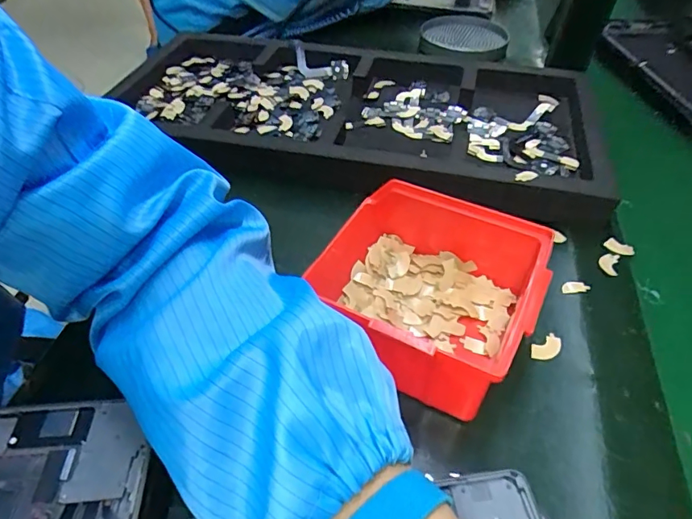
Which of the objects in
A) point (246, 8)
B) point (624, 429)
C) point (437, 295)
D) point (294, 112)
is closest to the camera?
point (624, 429)

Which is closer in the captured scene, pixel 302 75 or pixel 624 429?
pixel 624 429

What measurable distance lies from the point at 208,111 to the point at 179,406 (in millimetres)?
374

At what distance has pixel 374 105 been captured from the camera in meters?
0.496

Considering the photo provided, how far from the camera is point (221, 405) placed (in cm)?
19.2

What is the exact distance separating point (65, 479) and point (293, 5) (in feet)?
1.998

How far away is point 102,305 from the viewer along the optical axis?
26.2 cm

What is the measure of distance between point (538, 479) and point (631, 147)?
0.427m

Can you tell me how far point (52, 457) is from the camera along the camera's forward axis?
0.241 metres

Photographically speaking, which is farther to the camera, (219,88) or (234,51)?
(234,51)

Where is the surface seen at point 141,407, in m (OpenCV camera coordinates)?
(-0.090, 0.065, 0.209)

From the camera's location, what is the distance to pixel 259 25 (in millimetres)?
681

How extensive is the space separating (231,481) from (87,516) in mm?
87

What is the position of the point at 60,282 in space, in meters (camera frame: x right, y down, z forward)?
(-0.149, 0.012, 0.247)

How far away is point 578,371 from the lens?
0.980 feet

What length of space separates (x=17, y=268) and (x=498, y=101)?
44.4 centimetres

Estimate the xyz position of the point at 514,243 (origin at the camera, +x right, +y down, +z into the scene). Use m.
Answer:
(0.110, -0.010, 0.309)

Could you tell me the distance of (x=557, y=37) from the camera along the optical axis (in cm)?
53.8

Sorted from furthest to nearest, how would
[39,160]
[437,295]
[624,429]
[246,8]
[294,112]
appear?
1. [246,8]
2. [294,112]
3. [437,295]
4. [624,429]
5. [39,160]

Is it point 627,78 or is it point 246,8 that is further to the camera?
point 246,8

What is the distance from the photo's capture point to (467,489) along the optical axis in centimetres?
22.8

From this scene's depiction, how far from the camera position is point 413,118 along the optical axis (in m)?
0.485

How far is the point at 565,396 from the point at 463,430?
0.067 metres
